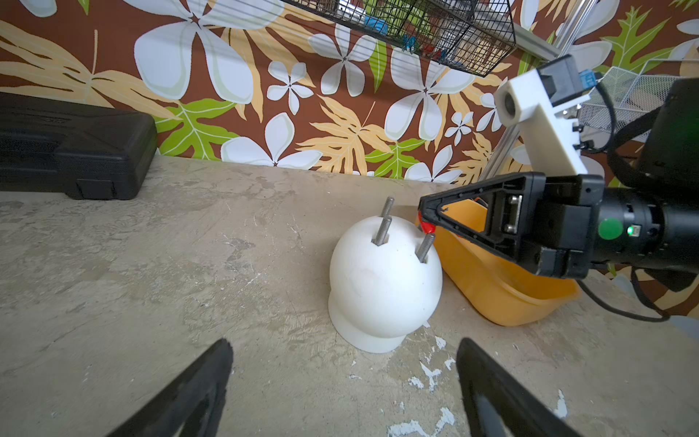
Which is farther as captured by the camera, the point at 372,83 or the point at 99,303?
the point at 372,83

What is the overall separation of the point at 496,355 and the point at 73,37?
2.396 feet

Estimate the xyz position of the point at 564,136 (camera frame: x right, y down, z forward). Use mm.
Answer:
(159, -54, 179)

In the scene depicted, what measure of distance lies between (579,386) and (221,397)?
407 millimetres

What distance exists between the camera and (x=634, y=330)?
0.416 metres

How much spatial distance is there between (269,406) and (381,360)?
0.113m

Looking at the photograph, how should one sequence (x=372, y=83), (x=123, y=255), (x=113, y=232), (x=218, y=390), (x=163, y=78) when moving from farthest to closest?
1. (x=372, y=83)
2. (x=163, y=78)
3. (x=113, y=232)
4. (x=123, y=255)
5. (x=218, y=390)

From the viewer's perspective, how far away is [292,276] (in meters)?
0.310

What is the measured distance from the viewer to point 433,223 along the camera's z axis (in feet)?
0.705

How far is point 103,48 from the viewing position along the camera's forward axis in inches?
15.31

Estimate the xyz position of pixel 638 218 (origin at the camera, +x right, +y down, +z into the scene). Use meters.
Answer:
(0.203, 0.003, 0.171)

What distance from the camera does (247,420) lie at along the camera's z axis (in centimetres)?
18.7

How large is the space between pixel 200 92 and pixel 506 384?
1.881 feet

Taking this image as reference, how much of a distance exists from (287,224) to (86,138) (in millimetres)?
273

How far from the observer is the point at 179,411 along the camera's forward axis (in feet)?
0.217

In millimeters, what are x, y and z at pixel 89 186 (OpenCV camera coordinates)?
(-324, -33, 307)

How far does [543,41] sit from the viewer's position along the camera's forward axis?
0.638 metres

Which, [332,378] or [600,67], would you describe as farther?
[600,67]

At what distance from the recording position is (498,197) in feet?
0.661

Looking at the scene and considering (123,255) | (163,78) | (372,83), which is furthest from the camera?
(372,83)

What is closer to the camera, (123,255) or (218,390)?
(218,390)

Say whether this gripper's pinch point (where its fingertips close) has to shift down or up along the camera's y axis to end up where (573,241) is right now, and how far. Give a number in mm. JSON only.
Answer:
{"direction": "up", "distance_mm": 34}

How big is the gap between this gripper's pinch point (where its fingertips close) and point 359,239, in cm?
14.3

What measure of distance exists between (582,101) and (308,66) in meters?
0.463

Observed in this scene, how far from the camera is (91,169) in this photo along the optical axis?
29.9 cm

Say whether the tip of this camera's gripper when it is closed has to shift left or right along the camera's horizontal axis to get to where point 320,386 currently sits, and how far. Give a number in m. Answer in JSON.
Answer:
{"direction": "left", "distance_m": 0.024}

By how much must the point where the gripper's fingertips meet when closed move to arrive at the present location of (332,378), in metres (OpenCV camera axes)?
(-0.013, 0.092, 0.132)
